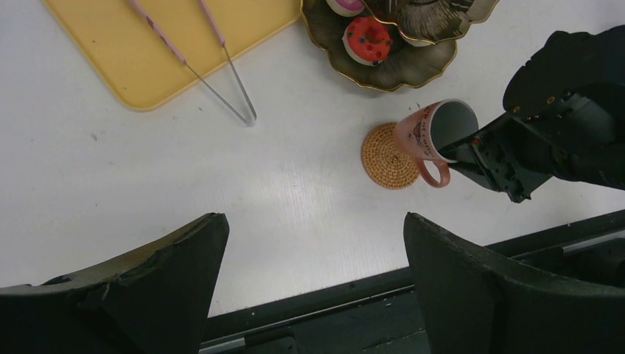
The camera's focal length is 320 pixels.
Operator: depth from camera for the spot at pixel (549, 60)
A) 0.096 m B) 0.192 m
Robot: B
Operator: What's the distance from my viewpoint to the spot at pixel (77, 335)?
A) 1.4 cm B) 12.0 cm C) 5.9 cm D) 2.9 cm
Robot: C
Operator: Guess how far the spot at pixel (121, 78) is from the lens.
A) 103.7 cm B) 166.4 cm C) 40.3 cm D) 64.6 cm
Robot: C
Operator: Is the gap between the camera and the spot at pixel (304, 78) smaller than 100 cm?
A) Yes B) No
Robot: A
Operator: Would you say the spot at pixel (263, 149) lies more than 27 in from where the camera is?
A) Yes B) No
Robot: B
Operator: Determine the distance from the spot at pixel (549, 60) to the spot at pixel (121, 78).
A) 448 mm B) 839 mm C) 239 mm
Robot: A
